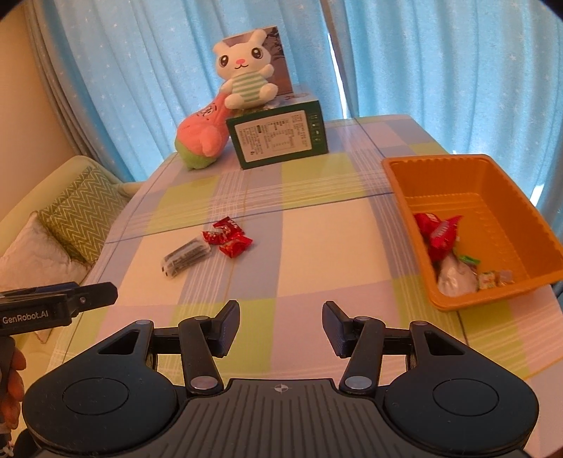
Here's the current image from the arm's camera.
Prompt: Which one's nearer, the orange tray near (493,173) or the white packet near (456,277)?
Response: the white packet

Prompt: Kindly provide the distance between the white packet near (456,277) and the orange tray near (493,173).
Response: roughly 23.0 centimeters

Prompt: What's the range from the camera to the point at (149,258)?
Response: roughly 44.5 centimeters

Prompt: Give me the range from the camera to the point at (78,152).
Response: roughly 124.4 centimeters

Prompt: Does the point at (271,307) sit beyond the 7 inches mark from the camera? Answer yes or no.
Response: yes

